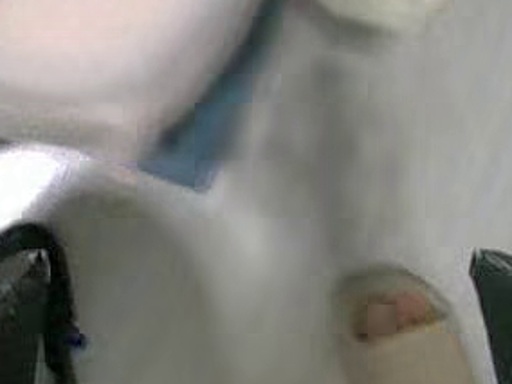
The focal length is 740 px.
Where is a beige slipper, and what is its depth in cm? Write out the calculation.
Location: (413, 379)
Edges: (346, 369), (458, 333)
Span in the image = sqrt((458 - 346)^2 + (369 - 333)^2) = 118 px
Physical span: about 11.3 cm
Distance from the camera = focal length * physical span / span in the image = 740 * 11.3 / 118 = 70.9 cm
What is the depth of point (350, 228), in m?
0.733
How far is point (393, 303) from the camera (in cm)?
71.0
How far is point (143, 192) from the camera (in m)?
0.698
